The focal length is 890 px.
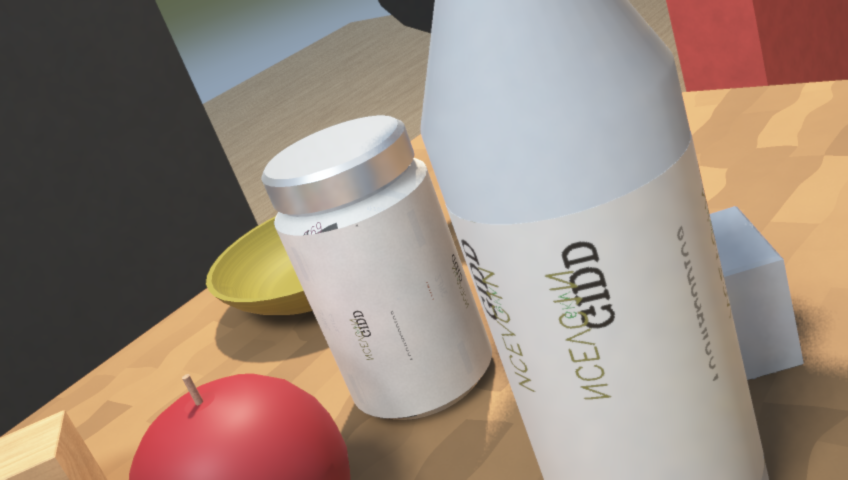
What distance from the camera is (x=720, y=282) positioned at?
22.1 centimetres

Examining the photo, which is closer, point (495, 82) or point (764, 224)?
point (495, 82)

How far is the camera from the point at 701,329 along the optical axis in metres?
0.213

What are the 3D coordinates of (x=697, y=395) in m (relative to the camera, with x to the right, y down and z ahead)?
(0.067, 0.038, 0.217)

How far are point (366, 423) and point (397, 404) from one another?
0.080ft

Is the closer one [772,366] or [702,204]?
[702,204]

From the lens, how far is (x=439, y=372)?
33.4 cm

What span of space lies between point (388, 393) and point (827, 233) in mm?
191

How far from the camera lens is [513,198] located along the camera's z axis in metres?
0.196

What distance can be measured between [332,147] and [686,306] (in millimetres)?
156

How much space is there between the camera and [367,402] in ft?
1.133

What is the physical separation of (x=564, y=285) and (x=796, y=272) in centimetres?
18.6

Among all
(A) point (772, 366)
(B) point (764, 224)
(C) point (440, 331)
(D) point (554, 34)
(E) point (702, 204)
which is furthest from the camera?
(B) point (764, 224)

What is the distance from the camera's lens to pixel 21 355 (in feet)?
2.650

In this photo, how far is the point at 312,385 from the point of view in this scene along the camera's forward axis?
396 millimetres

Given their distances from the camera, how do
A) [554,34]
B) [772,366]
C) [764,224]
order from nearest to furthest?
[554,34], [772,366], [764,224]

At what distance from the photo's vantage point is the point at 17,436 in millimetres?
357

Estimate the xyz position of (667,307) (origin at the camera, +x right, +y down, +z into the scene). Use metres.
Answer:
(0.056, 0.016, 0.206)

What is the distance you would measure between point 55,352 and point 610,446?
0.725 metres

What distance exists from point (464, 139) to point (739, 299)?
0.453ft

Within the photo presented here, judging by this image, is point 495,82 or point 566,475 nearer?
point 495,82

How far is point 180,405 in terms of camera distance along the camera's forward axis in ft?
0.926

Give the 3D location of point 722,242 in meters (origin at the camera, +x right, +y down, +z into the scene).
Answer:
(0.101, 0.001, 0.302)
